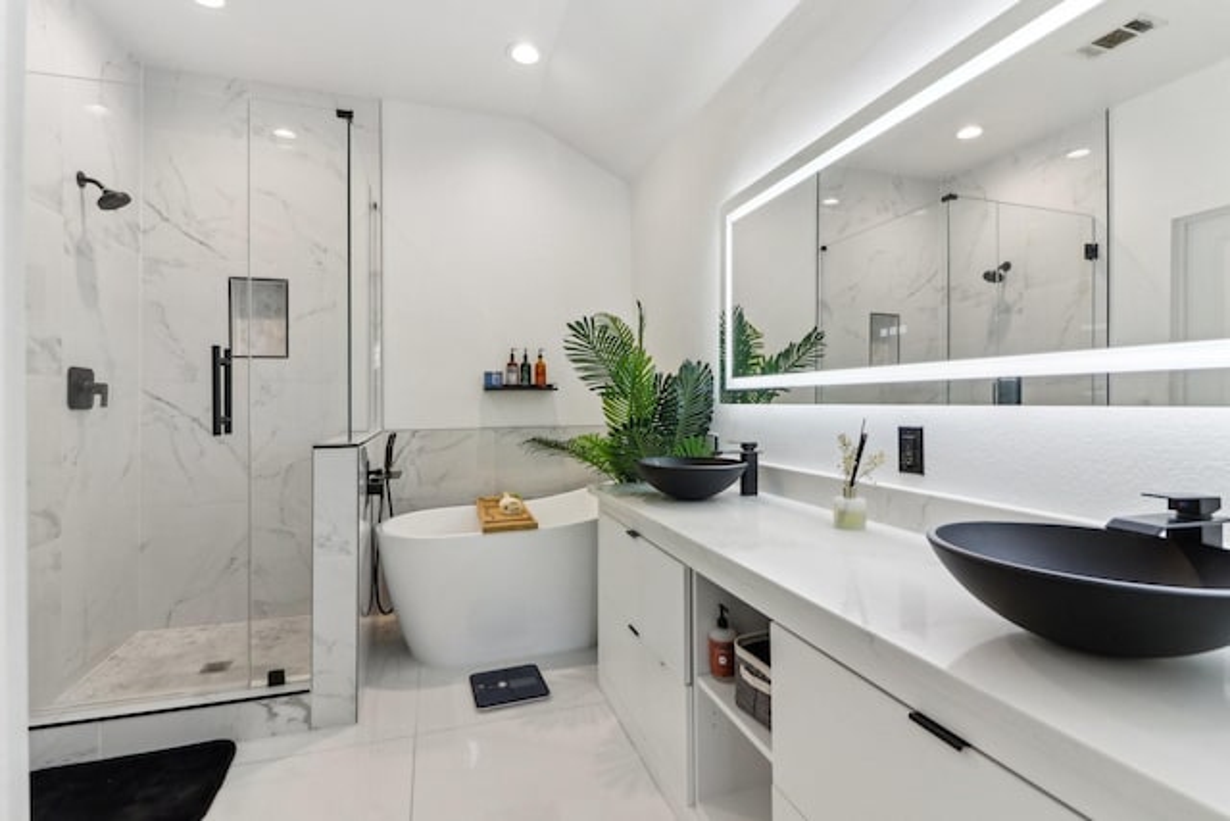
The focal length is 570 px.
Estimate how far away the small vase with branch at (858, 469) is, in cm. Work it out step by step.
Edges: (863, 421), (855, 530)
Real size ≈ 29.6 cm
Size in pixels = sqrt((863 - 855)^2 + (530 - 421)^2) = 109 px
Depth = focal length * real size / size in pixels = 570 * 29.6 / 109 = 154.8 cm
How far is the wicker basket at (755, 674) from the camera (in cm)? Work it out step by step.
Edges: (766, 631), (766, 729)
Real size ≈ 22.3 cm
Size in pixels = 729 - 631 = 98 px
Depth = focal length * real size / size in pixels = 570 * 22.3 / 98 = 129.7 cm
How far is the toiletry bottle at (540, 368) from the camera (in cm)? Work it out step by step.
Edges: (540, 348), (540, 388)
Real size ≈ 23.0 cm
Size in pixels = 388 - 348 = 40 px
Depth = focal length * real size / size in pixels = 570 * 23.0 / 40 = 327.8 cm
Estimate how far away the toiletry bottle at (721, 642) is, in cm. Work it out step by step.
Edges: (721, 604), (721, 680)
Real size ≈ 19.3 cm
Size in pixels = 680 - 604 = 76 px
Depth = focal length * real size / size in pixels = 570 * 19.3 / 76 = 144.8 cm
